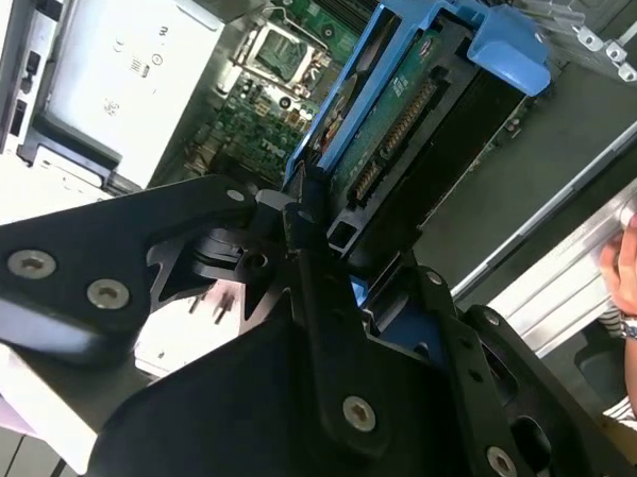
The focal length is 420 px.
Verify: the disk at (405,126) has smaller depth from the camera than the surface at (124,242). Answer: No
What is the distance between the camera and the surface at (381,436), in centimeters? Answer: The camera is 6 centimeters from the surface at (381,436).
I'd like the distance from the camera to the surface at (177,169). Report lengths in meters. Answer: Its depth is about 0.36 meters.
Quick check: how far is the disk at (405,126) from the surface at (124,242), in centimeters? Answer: Best guess: 8 centimeters.
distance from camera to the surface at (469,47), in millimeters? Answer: It's 100 millimeters away.
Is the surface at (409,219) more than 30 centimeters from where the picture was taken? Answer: No
